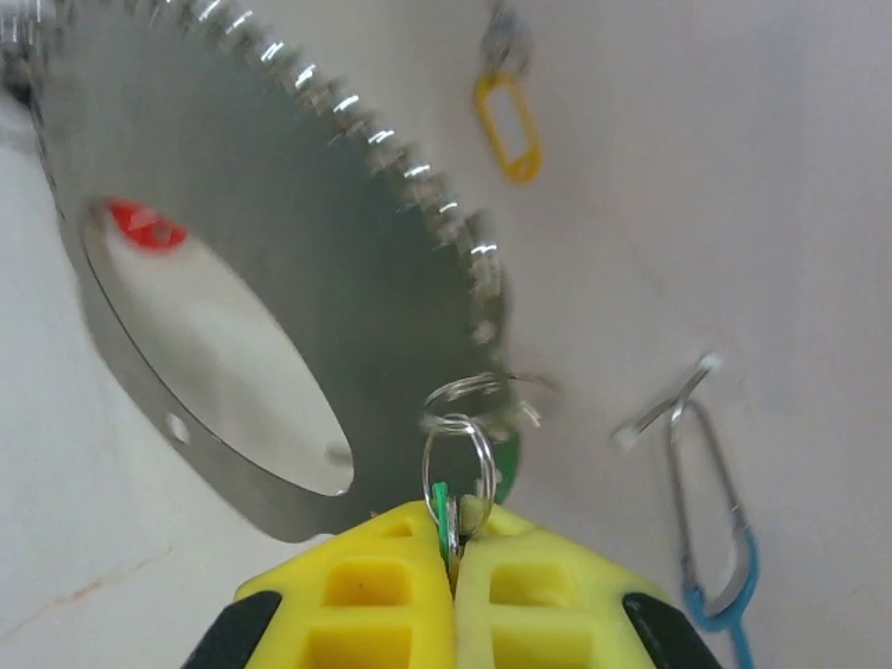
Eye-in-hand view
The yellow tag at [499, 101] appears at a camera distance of 23cm.
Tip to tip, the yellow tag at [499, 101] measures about 5cm.
